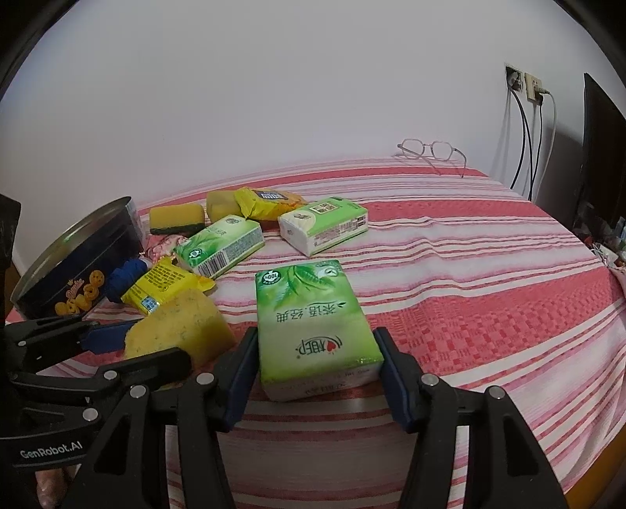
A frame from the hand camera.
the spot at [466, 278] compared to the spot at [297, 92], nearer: the spot at [466, 278]
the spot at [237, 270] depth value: 19.9 centimeters
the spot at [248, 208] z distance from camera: 22.4 centimeters
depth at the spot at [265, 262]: 20.7 centimeters
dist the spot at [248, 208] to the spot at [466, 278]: 20.6 centimeters
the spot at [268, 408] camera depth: 10.6 centimeters
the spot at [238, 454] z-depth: 8.7 centimeters
